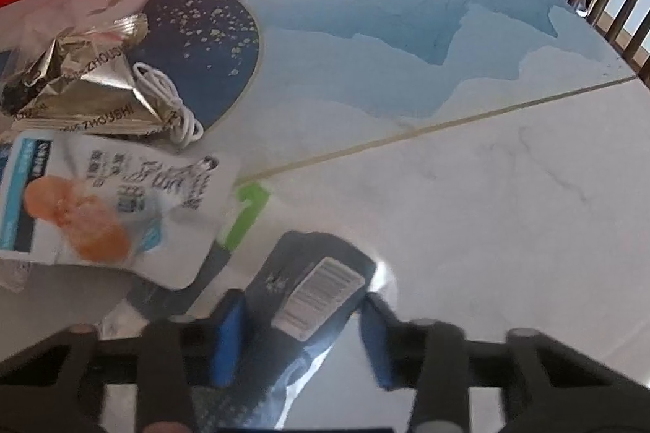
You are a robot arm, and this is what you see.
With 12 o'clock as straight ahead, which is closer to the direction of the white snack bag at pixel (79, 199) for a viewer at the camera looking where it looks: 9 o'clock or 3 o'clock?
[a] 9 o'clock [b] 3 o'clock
[a] 9 o'clock
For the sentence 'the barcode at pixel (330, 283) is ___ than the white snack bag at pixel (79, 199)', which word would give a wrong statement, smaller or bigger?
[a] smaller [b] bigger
[b] bigger
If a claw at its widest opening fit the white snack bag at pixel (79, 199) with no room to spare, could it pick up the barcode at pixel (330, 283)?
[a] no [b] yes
[b] yes
